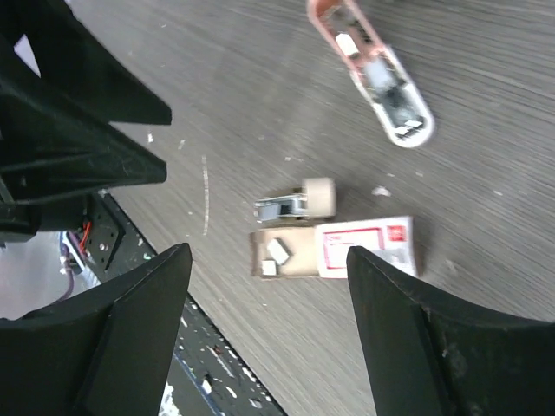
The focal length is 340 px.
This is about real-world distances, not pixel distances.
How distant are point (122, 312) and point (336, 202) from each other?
0.635ft

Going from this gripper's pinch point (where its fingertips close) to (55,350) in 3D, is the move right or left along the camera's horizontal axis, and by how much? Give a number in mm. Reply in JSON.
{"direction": "left", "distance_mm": 35}

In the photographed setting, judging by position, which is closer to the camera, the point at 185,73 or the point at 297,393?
the point at 297,393

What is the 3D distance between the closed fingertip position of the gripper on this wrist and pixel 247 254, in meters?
0.158

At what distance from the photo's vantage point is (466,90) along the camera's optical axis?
20.4cm

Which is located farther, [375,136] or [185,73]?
[185,73]

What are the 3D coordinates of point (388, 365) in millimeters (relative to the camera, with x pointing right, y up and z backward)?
(33, -44, -98)

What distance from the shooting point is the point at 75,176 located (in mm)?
187

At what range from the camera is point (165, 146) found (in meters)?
0.378

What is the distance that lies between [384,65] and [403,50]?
0.087ft

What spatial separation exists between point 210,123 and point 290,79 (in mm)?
97

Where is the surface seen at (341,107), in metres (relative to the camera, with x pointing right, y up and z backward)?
(0.051, 0.078, -0.253)

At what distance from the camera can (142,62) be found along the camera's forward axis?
409mm

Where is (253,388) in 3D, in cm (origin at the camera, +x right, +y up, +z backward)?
(-1.7, -15.5, -29.7)

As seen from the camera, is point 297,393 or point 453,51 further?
point 297,393

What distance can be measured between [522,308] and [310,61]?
8.67 inches

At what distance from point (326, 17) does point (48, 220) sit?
40.2cm

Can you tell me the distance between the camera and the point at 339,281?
0.825ft

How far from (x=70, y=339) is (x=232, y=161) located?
0.265 meters

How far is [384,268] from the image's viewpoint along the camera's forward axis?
0.369ft

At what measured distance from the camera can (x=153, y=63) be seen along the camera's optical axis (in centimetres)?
39.5

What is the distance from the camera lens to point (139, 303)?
0.306 ft

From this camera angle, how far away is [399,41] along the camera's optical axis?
0.228 m

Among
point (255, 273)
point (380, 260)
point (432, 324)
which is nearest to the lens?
point (432, 324)

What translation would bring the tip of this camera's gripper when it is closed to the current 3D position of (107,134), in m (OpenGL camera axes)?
(-0.083, 0.057, -0.024)

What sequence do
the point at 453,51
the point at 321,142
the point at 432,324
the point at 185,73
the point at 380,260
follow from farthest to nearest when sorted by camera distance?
the point at 185,73 → the point at 321,142 → the point at 453,51 → the point at 380,260 → the point at 432,324

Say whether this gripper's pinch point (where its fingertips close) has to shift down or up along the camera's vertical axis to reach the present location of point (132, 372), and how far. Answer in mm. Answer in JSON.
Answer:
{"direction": "down", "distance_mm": 24}
